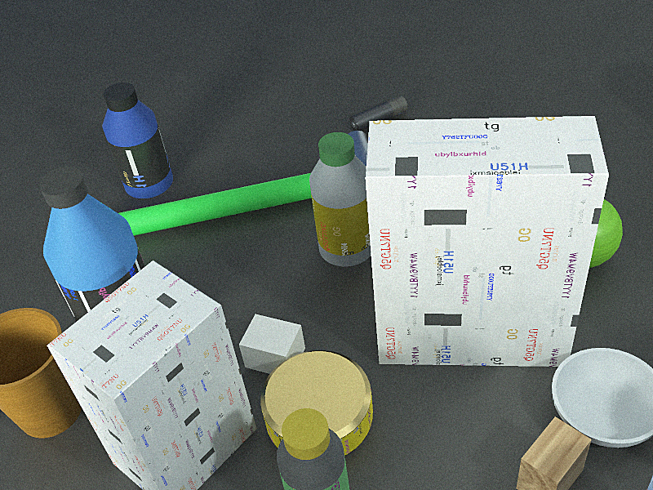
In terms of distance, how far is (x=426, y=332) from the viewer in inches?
24.99

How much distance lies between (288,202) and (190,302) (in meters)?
0.29

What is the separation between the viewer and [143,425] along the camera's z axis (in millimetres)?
519

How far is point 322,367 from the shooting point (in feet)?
2.07

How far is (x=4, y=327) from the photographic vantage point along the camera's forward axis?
24.97 inches

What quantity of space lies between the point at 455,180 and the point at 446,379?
0.20m

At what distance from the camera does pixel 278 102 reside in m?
0.94

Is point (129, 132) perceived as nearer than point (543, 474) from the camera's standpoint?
No

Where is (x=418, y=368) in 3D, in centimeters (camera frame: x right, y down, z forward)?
(7.5, 10.2, 66.5)

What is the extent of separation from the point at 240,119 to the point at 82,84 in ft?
0.74

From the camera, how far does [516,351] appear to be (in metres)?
0.64

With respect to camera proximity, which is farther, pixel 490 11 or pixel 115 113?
pixel 490 11

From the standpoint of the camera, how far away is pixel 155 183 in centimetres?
83.2

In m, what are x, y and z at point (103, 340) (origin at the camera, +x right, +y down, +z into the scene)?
(-0.142, 0.061, 0.516)

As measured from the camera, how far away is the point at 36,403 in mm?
609

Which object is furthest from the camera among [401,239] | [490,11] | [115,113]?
[490,11]

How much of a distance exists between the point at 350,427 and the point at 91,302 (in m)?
0.21
